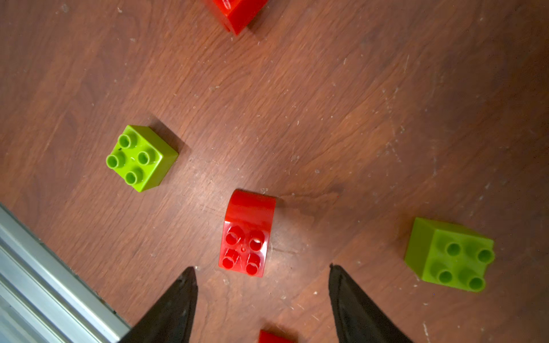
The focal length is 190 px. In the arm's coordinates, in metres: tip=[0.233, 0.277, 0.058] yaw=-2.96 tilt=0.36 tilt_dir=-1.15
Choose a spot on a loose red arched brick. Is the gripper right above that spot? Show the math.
Loose red arched brick: pixel (247, 235)
Spot straight below the gripper: (270, 247)
Gap right in the picture ≈ -0.015 m
Gap up in the picture ≈ 0.006 m
Picture right, in the arm's axes = (cos(yaw), sin(yaw)) = (cos(-2.96), sin(-2.96)) = (-0.984, -0.181)
Picture up, in the arm's axes = (-sin(yaw), cos(yaw)) = (0.181, -0.984)
Move = gap right × picture right + gap up × picture up = -0.015 × (-0.984, -0.181) + 0.006 × (0.181, -0.984) = (0.016, -0.003) m
Goal = tip + move = (0.233, 0.277) + (0.016, -0.003) = (0.249, 0.274) m
Distance to move = √(0.016² + (-0.003)²) = 0.016 m
Lined up (within 0.02 m)? 0.016 < 0.02, so yes
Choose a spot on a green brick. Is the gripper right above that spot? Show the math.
Green brick: pixel (142, 157)
Spot straight below the gripper: (270, 247)
Gap right in the picture ≈ -0.085 m
Gap up in the picture ≈ 0.052 m
Picture right, in the arm's axes = (cos(yaw), sin(yaw)) = (cos(-2.96), sin(-2.96)) = (-0.984, -0.181)
Picture up, in the arm's axes = (-sin(yaw), cos(yaw)) = (0.181, -0.984)
Move = gap right × picture right + gap up × picture up = -0.085 × (-0.984, -0.181) + 0.052 × (0.181, -0.984) = (0.093, -0.036) m
Goal = tip + move = (0.233, 0.277) + (0.093, -0.036) = (0.326, 0.241) m
Distance to move = √(0.093² + (-0.036)²) = 0.100 m
Lined up (within 0.02 m)? 0.100 ≥ 0.02, so no
